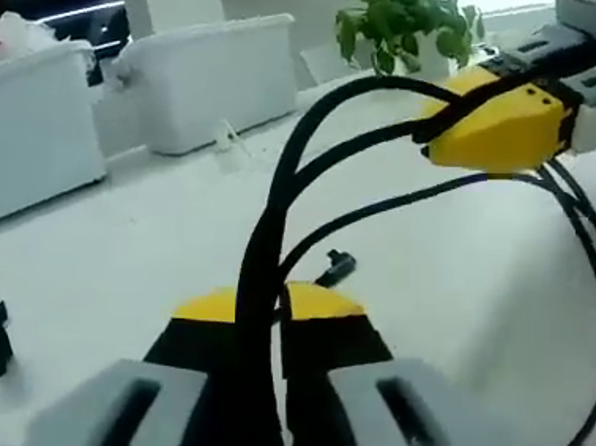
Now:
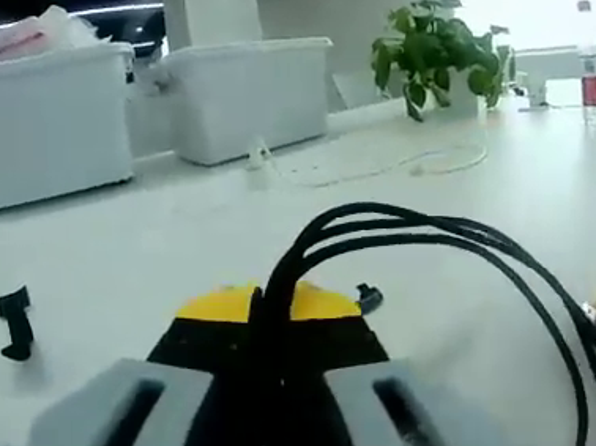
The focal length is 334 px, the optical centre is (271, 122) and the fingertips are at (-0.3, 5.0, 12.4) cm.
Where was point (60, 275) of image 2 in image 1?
[39, 287]
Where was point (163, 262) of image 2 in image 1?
[134, 259]
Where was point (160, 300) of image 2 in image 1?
[137, 304]
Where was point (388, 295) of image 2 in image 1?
[360, 259]
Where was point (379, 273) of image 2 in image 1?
[353, 244]
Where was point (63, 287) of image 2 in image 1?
[42, 301]
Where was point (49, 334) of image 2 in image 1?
[27, 349]
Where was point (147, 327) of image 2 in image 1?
[120, 331]
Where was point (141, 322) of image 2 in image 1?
[114, 326]
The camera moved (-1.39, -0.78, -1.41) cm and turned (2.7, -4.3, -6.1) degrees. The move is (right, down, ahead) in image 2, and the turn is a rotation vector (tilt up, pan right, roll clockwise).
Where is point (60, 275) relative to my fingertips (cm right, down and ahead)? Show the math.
Match in image 1: (39, 287)
Lens distortion: too large to triangulate
Depth: about 25.7 cm
Right of the camera: about -20.9 cm
Down from the camera: about 15.1 cm
Offset = (right, down, depth) - fingertips = (-20.9, 15.1, 25.7) - (-0.3, 5.0, 12.4) = (-20.6, 10.1, 13.3) cm
Is that point where the fingertips would close? no
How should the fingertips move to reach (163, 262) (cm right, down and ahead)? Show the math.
Match in image 1: (134, 259)
Lens distortion: too large to triangulate
Depth: about 28.2 cm
Right of the camera: about -10.1 cm
Down from the camera: about 13.1 cm
Offset = (right, down, depth) - fingertips = (-10.1, 13.1, 28.2) - (-0.3, 5.0, 12.4) = (-9.8, 8.1, 15.8) cm
Is that point where the fingertips would close? no
